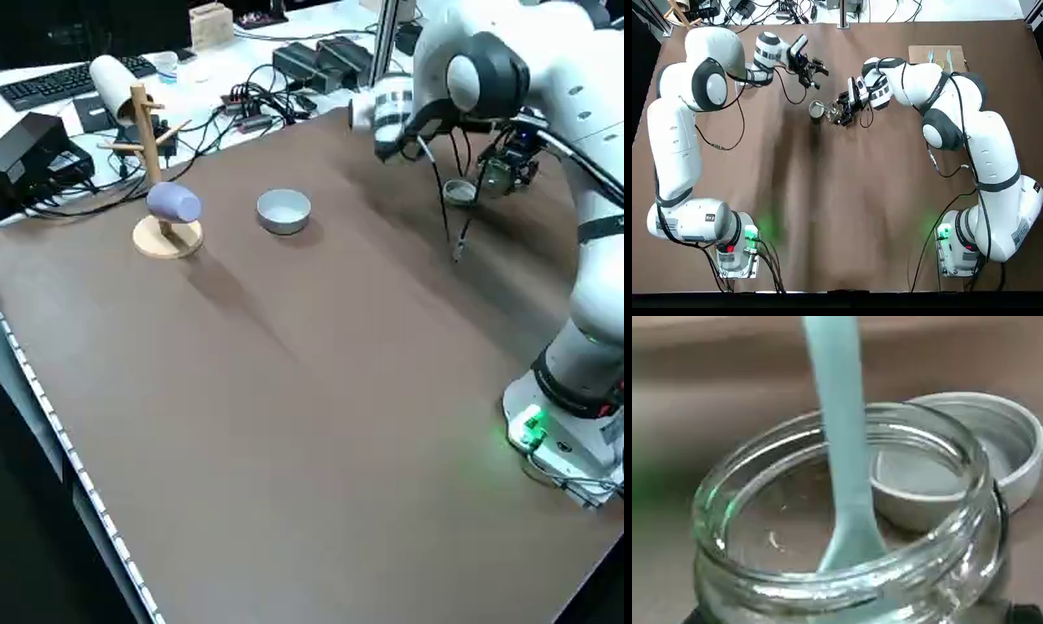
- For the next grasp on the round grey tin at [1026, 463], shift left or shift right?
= right
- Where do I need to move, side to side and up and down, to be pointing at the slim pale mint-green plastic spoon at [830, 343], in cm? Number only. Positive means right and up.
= (-0.6, 8.0)
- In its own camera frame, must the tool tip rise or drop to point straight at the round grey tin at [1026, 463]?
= up
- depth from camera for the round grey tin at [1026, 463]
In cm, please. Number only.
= 19.6
